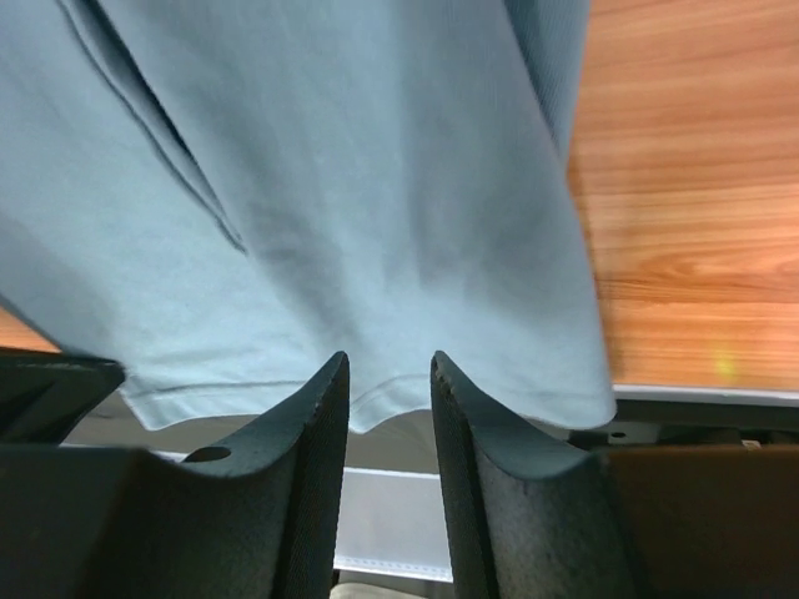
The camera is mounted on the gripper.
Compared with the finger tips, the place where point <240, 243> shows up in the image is higher.
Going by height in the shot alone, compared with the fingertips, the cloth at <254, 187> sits higher.
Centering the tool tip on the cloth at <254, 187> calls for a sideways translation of 3.6 cm to the left.
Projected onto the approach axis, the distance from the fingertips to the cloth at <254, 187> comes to 2.3 cm.
